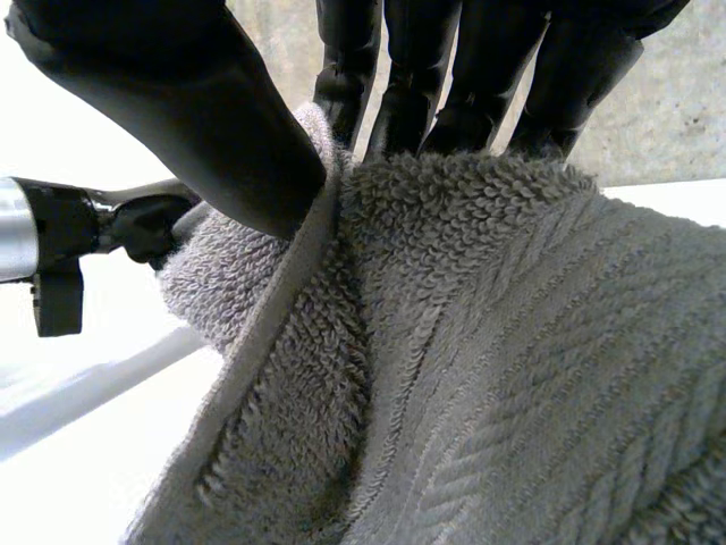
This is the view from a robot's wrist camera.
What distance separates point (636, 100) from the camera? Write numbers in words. Five hundred eighty-eight millimetres.
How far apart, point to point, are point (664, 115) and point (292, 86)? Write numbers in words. Six hundred twenty-eight millimetres.
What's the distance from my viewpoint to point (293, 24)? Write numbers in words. Eight hundred twenty-three millimetres.
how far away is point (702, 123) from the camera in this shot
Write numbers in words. Five hundred sixty millimetres.
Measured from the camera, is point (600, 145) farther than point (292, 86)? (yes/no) No.
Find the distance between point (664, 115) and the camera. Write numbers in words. Five hundred seventy-eight millimetres.
